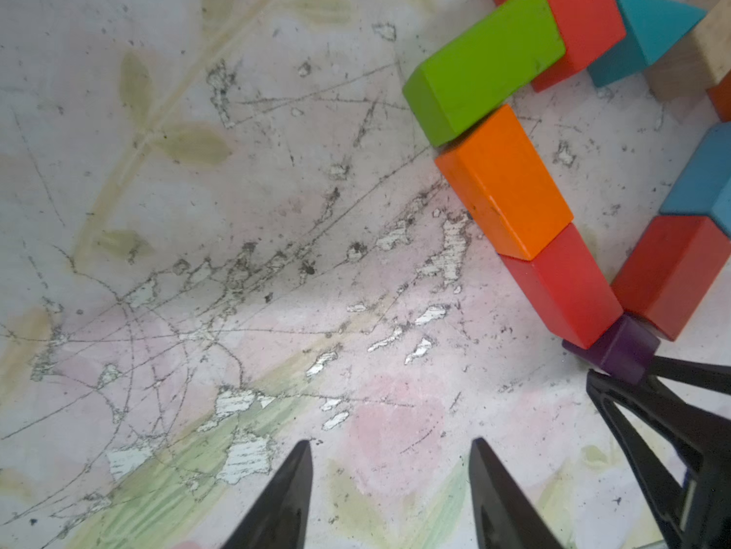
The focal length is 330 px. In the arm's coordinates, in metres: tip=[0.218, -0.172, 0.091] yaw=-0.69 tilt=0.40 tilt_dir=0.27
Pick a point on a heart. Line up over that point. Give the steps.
Heart: at (504, 183)
Going straight down, the gripper lands at: (356, 354)
Offset right in the image ≈ 0.063 m
Offset up in the image ≈ 0.079 m
Image right, in the arm's axes = (cos(yaw), sin(yaw)) = (cos(-0.69), sin(-0.69)) = (0.771, -0.637)
Image up, in the arm's axes = (-sin(yaw), cos(yaw)) = (0.637, 0.771)
Move = offset right · image right + offset up · image up = 0.063 · (0.771, -0.637) + 0.079 · (0.637, 0.771) = (0.099, 0.021) m
Goal = tip + move = (0.218, -0.172) + (0.099, 0.021) = (0.317, -0.151) m
Distance to move = √(0.099² + 0.021²) = 0.101 m
Lined up before moving (within 0.02 m)? 0.101 ≥ 0.02, so no
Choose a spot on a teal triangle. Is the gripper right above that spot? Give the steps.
Teal triangle: at (650, 28)
Going straight down, the gripper lands at: (356, 354)
Offset right in the image ≈ 0.130 m
Offset up in the image ≈ 0.142 m
Image right, in the arm's axes = (cos(yaw), sin(yaw)) = (cos(-0.69), sin(-0.69)) = (0.771, -0.637)
Image up, in the arm's axes = (-sin(yaw), cos(yaw)) = (0.637, 0.771)
Move = offset right · image right + offset up · image up = 0.130 · (0.771, -0.637) + 0.142 · (0.637, 0.771) = (0.191, 0.027) m
Goal = tip + move = (0.218, -0.172) + (0.191, 0.027) = (0.409, -0.145) m
Distance to move = √(0.191² + 0.027²) = 0.193 m
Lined up (within 0.02 m)? 0.193 ≥ 0.02, so no
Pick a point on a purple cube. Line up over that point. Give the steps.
Purple cube: at (619, 349)
Going straight down, the gripper lands at: (356, 354)
Offset right in the image ≈ 0.135 m
Offset up in the image ≈ 0.000 m
Image right, in the arm's axes = (cos(yaw), sin(yaw)) = (cos(-0.69), sin(-0.69)) = (0.771, -0.637)
Image up, in the arm's axes = (-sin(yaw), cos(yaw)) = (0.637, 0.771)
Move = offset right · image right + offset up · image up = 0.135 · (0.771, -0.637) + 0.000 · (0.637, 0.771) = (0.104, -0.086) m
Goal = tip + move = (0.218, -0.172) + (0.104, -0.086) = (0.322, -0.258) m
Distance to move = √(0.104² + (-0.086)²) = 0.135 m
Lined up before moving (within 0.02 m)? 0.135 ≥ 0.02, so no
